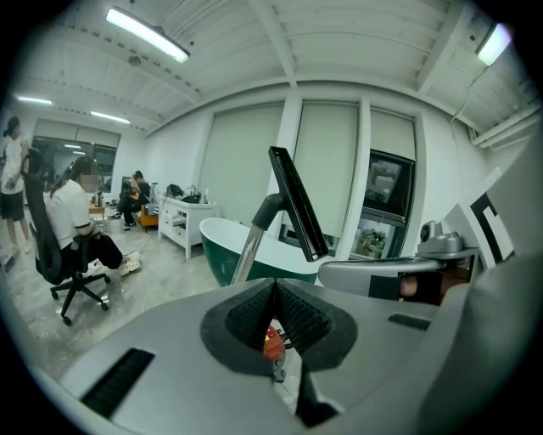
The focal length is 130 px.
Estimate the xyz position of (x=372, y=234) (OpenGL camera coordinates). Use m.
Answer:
(1.368, -0.269, -1.519)

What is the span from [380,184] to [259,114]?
2105 mm

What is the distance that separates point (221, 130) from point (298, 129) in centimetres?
147.8

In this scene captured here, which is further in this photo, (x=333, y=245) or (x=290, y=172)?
(x=333, y=245)

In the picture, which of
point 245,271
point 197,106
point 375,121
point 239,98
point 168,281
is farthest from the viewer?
point 197,106

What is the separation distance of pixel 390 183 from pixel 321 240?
6.088 feet

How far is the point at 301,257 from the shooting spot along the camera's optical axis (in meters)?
1.318

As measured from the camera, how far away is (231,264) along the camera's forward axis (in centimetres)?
98.1

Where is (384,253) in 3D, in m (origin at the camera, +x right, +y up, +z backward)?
(1.641, -0.562, -1.503)

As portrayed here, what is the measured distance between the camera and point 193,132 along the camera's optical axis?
2140mm

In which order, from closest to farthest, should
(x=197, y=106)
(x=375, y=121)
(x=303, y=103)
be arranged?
(x=375, y=121), (x=303, y=103), (x=197, y=106)

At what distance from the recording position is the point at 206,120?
2002 mm

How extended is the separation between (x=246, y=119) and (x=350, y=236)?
2.360 m

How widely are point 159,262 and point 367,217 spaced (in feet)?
8.939

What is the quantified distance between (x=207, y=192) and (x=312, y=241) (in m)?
1.879

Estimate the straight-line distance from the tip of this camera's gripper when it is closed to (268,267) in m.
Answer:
0.890

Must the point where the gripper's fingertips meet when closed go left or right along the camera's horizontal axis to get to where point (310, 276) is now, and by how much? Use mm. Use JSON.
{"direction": "right", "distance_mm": 292}

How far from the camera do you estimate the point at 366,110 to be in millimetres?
1092

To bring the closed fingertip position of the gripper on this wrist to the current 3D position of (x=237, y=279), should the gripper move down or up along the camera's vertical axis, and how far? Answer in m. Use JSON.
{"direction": "down", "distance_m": 0.088}

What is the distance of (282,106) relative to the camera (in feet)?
5.388

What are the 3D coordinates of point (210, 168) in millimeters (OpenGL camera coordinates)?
(-1151, 863, -2140)

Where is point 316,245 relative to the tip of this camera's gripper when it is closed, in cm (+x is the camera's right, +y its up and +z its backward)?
(7.2, -0.3, -11.8)

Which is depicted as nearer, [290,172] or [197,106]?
[290,172]

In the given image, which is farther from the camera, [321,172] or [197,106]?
[197,106]

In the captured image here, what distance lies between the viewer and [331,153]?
1.460 meters

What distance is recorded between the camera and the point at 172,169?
2.377 metres

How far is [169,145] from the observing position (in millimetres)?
2482
